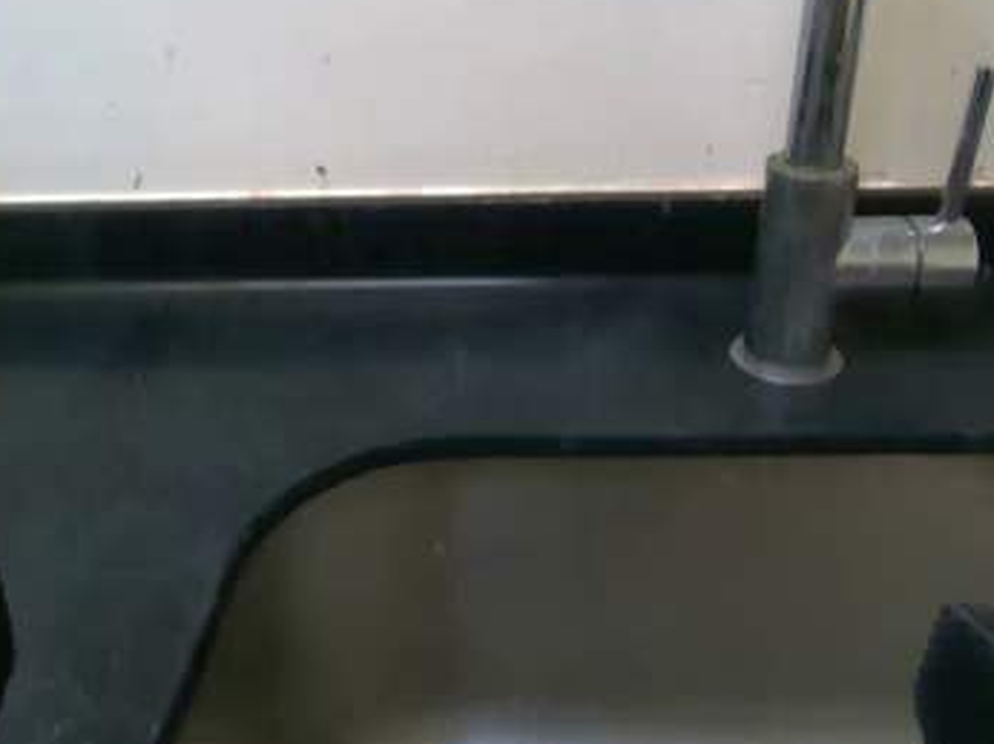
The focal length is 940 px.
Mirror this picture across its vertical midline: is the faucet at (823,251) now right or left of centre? Left
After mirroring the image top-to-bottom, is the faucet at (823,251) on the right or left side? Right
